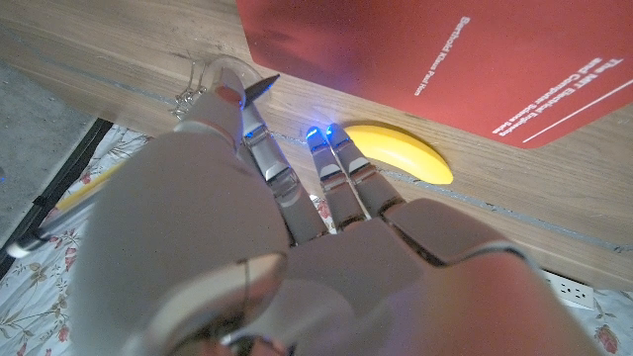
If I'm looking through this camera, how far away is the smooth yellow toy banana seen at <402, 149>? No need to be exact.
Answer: 0.25m.
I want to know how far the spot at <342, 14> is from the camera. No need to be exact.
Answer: 0.13m.
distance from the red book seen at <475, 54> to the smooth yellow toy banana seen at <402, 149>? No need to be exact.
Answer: 0.13m.
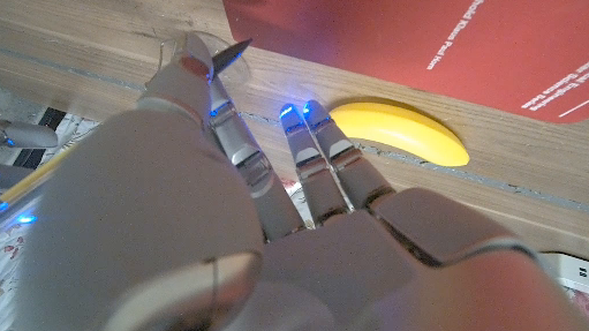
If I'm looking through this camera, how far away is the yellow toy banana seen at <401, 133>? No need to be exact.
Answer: 0.26m.
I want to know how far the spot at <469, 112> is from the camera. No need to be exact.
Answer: 0.24m.
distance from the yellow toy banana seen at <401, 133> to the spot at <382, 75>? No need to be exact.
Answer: 0.09m.
